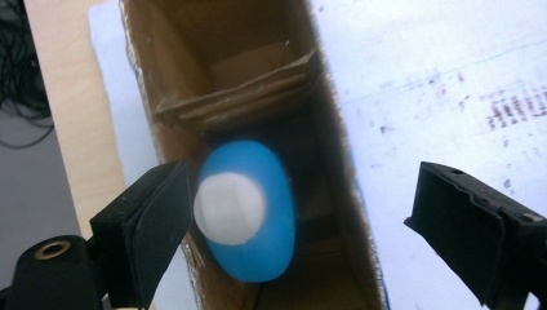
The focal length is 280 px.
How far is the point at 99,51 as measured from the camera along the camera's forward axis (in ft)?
1.156

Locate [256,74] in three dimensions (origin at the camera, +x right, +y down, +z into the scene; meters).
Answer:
(-0.021, -0.093, 0.322)

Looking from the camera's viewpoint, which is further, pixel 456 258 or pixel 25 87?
pixel 25 87

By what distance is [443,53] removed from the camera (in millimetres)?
310

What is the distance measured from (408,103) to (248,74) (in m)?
0.183

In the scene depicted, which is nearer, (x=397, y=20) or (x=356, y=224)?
(x=356, y=224)

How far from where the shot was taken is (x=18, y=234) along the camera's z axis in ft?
3.536

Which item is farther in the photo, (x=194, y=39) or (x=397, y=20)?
(x=397, y=20)

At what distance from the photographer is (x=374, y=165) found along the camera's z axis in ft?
1.017

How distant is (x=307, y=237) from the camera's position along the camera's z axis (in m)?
0.310

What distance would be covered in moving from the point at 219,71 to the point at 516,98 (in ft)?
1.080

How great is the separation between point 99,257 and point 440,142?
332mm

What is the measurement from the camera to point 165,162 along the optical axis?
6.19 inches

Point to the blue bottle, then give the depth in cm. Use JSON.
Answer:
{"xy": [249, 213], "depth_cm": 12.3}

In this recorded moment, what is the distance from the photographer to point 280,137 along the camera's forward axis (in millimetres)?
319

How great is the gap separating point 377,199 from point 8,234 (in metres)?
1.407

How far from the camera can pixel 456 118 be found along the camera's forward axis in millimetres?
306

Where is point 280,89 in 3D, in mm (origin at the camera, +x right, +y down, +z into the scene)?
(5, -45, 191)
